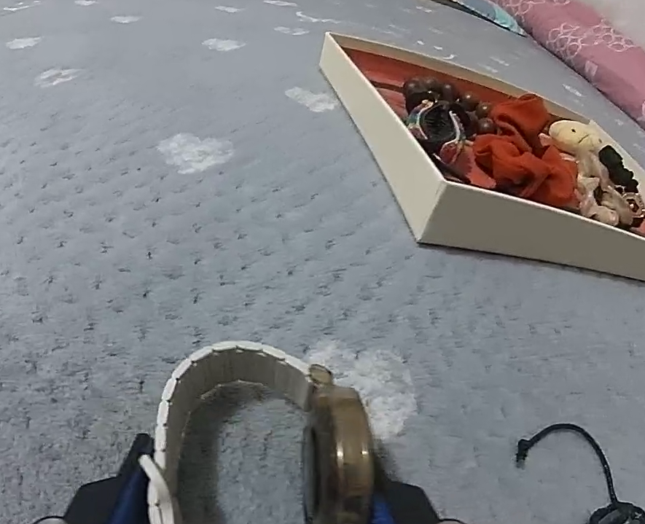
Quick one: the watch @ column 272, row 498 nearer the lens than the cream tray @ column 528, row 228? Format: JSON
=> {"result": true}
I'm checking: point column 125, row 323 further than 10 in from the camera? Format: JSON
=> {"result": false}
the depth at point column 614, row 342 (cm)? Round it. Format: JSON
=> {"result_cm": 20}
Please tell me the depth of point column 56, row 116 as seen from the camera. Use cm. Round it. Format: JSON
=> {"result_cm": 23}
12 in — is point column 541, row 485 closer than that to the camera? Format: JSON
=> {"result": true}
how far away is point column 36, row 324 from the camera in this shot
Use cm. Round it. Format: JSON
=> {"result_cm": 13}
